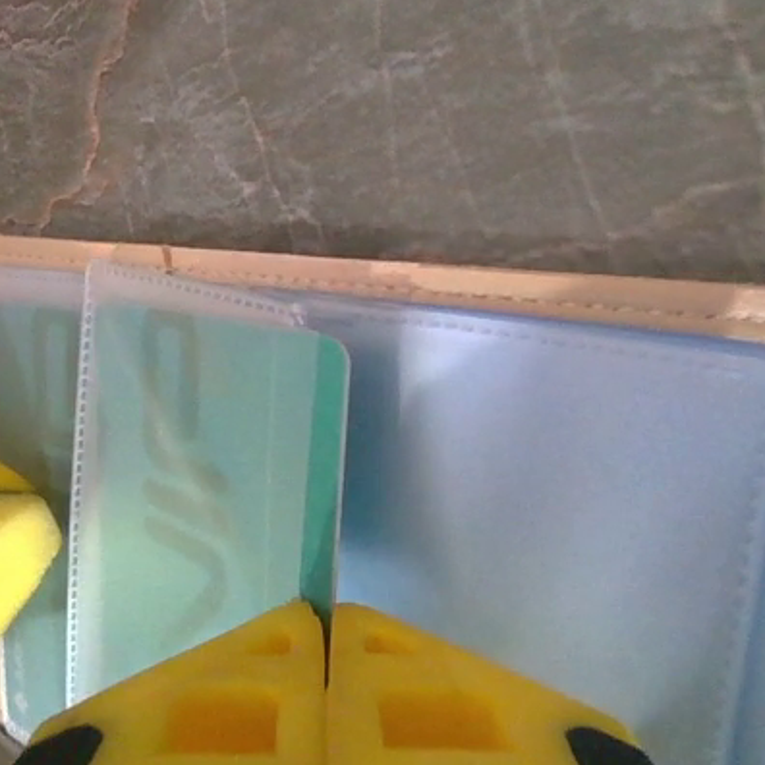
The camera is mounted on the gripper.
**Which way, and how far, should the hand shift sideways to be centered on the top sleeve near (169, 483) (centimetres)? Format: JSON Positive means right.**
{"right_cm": -2.5}

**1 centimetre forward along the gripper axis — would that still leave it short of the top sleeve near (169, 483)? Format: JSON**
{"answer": true}

